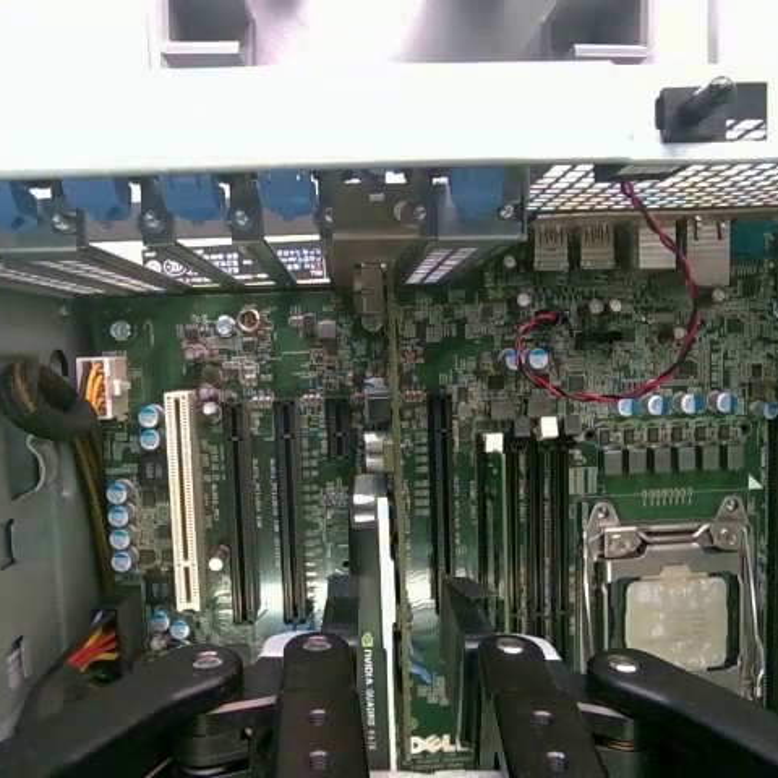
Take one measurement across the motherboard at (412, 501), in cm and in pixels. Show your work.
Physical span ≈ 27.4 cm
Edges: (112, 526), (773, 473)
Span in pixels = √((773 - 112)² + (526 - 473)²) = 663 px
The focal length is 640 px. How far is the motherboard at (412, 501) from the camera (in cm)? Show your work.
Distance = focal length · physical span / span in pixels = 640 · 27.4 / 663 = 26.4 cm
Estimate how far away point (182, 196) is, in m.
0.134
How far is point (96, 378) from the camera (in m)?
0.230
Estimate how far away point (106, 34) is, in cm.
25.4
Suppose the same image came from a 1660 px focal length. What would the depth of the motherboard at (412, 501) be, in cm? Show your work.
Distance = focal length · physical span / span in pixels = 1660 · 27.4 / 663 = 68.6 cm
